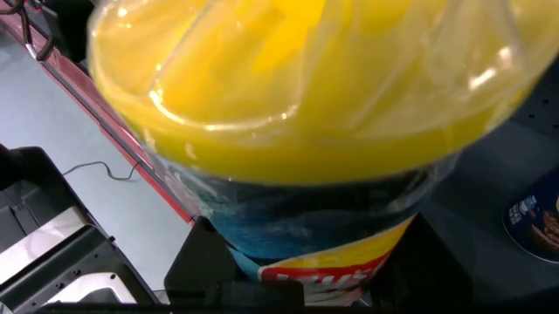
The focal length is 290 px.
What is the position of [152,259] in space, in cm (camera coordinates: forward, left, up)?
(118.0, 51.4, -41.9)

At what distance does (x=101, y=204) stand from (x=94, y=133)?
434 millimetres

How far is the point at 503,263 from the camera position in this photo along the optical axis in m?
0.254

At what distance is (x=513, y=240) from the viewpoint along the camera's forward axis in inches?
10.12

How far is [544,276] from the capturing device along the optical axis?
0.805 feet

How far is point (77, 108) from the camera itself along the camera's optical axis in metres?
1.639

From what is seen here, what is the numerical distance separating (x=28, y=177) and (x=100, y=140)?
1125mm

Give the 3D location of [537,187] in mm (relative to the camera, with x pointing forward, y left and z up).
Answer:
(230, -210, -23)

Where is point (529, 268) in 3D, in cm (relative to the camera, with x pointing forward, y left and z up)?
(25.0, -22.1, -9.6)

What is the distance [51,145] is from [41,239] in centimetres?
138.7

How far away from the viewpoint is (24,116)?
1.654m

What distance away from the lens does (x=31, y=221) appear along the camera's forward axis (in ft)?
1.519

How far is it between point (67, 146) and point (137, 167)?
0.472m

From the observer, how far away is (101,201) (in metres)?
1.343

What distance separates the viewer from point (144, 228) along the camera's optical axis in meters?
1.251

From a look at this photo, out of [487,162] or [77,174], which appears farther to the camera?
[77,174]

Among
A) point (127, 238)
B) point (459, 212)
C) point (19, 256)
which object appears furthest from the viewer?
point (127, 238)

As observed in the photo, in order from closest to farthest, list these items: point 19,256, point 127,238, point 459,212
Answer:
1. point 459,212
2. point 19,256
3. point 127,238

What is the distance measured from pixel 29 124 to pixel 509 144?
6.948ft

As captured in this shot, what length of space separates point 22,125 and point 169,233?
1176mm

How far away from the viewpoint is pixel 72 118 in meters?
1.607

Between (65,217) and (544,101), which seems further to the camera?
(65,217)

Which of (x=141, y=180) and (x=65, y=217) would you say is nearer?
(x=65, y=217)
